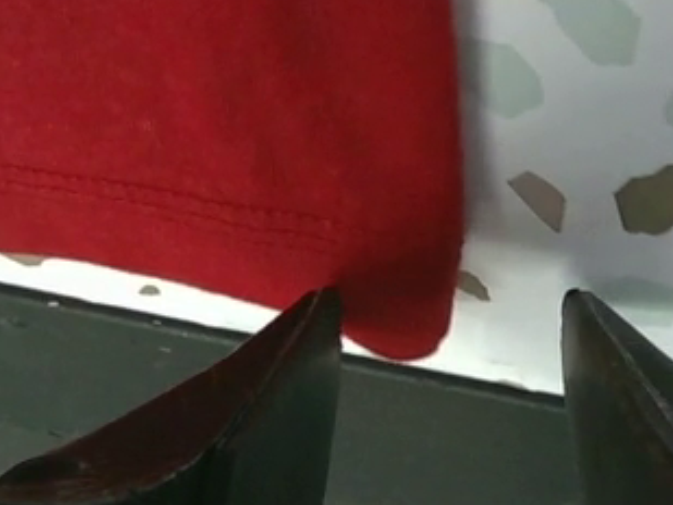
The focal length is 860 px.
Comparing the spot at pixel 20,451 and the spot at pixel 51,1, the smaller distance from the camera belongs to the spot at pixel 51,1.
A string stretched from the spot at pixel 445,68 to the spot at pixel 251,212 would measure 1.9 in.
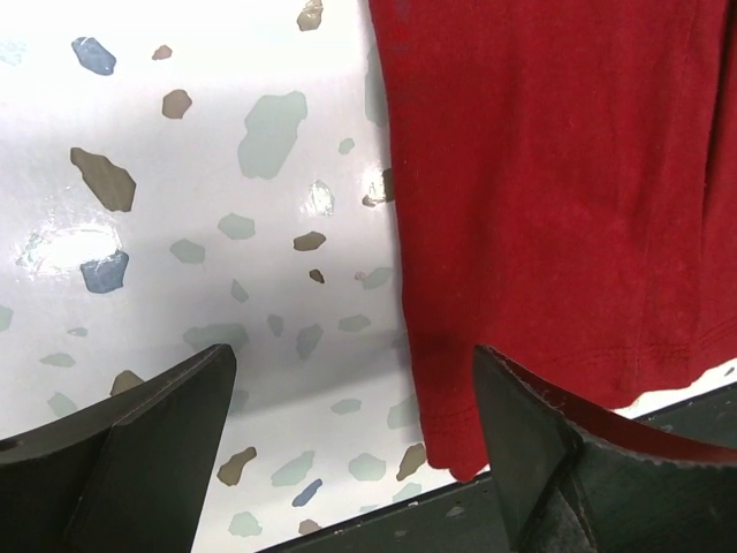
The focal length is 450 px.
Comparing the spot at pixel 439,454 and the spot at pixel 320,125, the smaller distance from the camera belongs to the spot at pixel 320,125.
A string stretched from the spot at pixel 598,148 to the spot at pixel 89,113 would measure 6.3 in.
